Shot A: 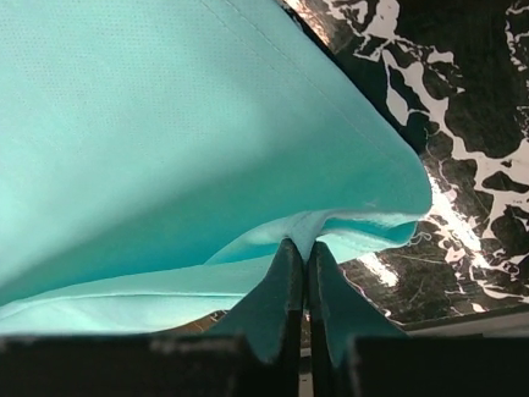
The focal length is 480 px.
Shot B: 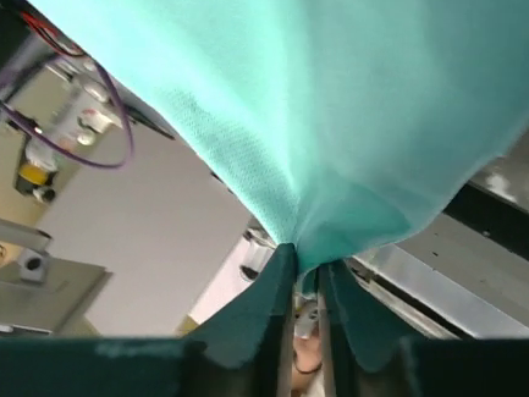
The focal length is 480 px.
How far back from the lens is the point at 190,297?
approximately 224.2 centimeters
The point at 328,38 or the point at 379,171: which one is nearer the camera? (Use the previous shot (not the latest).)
the point at 328,38
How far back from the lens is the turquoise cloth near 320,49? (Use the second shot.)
approximately 9.1 centimeters
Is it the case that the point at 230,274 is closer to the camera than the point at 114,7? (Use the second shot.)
no
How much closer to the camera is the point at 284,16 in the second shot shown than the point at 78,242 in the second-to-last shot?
17.0 centimeters
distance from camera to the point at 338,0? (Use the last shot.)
approximately 7.9 centimeters
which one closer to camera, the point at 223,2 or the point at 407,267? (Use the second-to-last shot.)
the point at 223,2
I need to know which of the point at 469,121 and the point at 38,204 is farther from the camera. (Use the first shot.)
the point at 38,204
